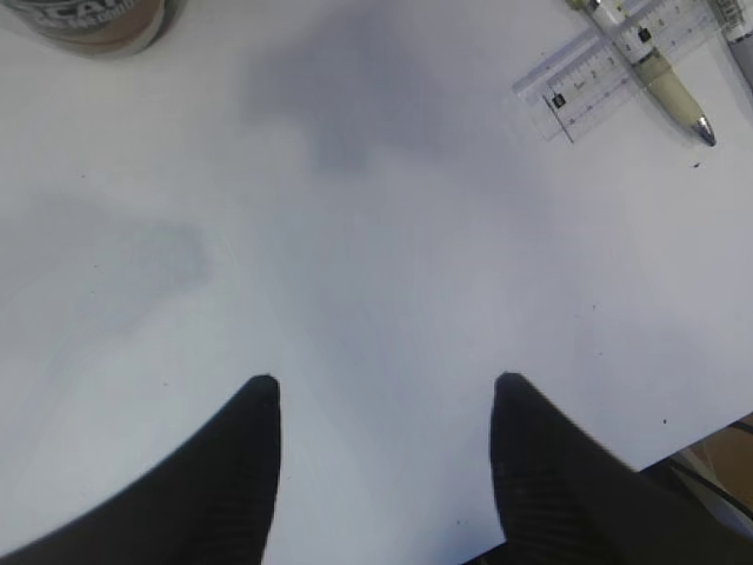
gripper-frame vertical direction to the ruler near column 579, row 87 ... up
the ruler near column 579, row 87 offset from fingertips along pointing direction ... 18 cm
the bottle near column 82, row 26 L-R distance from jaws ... left 10 cm
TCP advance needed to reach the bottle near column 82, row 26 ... 10 cm
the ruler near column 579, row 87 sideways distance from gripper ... right 9 cm
